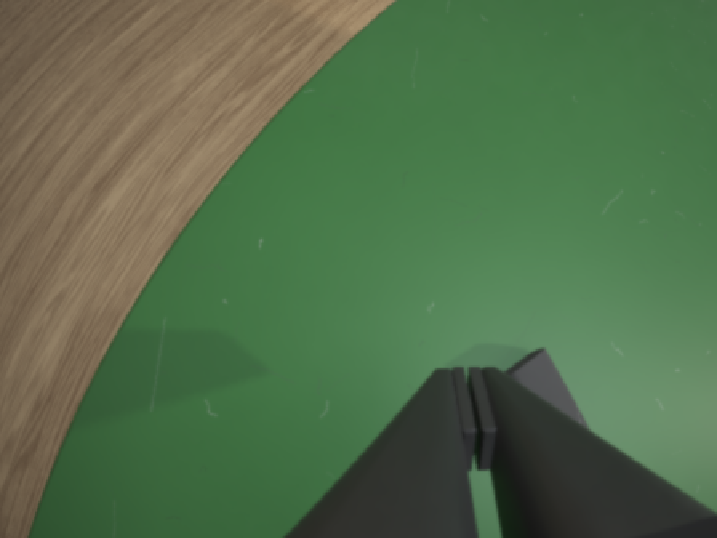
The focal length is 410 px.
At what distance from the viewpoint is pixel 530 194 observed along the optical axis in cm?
12.0

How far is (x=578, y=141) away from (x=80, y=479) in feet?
0.628

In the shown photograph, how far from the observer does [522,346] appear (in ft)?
0.347

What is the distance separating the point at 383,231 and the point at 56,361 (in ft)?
3.840

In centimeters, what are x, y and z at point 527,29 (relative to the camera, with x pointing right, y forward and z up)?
(6.8, 14.4, 10.3)

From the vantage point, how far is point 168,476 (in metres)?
0.088

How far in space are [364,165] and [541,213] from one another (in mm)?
57

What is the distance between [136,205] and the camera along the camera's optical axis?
103.4cm

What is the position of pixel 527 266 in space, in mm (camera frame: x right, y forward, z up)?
(49, 113, 1)

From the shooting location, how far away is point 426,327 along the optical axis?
10.5 centimetres

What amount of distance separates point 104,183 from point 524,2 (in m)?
1.222

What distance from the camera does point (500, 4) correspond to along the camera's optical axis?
0.484 feet

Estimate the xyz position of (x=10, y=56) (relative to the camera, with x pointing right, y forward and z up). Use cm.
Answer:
(-152.0, 115.9, 90.3)

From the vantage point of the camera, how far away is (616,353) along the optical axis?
0.353 feet

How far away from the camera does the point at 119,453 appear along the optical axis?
3.46 inches

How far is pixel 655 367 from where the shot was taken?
0.353ft
